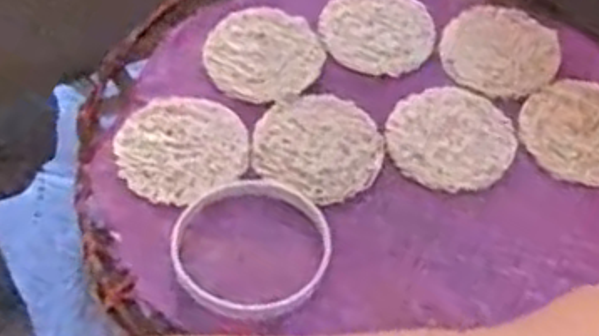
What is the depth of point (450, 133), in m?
0.614
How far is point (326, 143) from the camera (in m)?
0.606
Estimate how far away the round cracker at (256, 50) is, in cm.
66.3
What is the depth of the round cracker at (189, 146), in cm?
60.4
